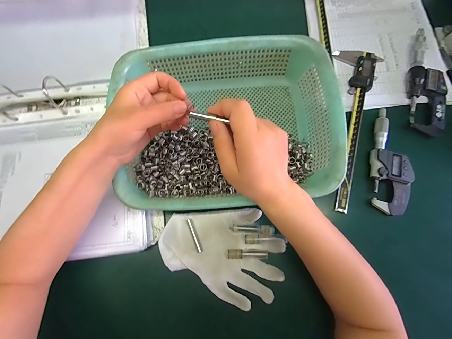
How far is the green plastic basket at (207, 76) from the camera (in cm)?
32.8
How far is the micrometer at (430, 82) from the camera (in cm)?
37.4
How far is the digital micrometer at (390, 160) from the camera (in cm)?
34.6
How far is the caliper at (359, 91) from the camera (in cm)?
36.3
